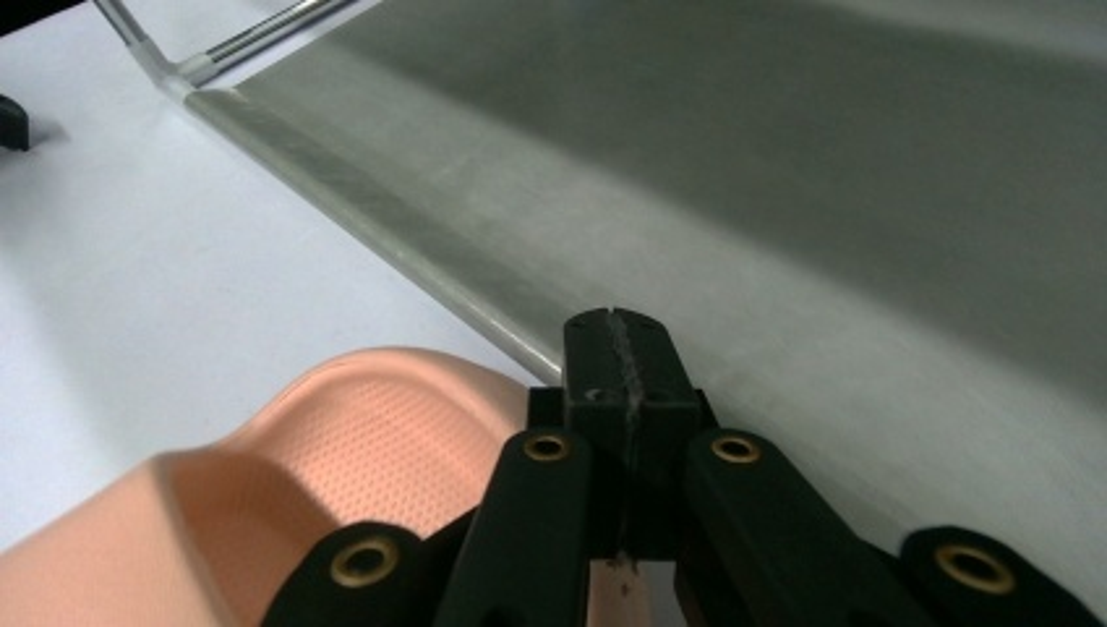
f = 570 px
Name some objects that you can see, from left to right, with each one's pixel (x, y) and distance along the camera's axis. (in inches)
black plastic part: [523, 560]; 2.6 in
black plastic part: [627, 390]; 3.9 in
black plastic part: [792, 560]; 2.5 in
black plastic part: [969, 578]; 2.6 in

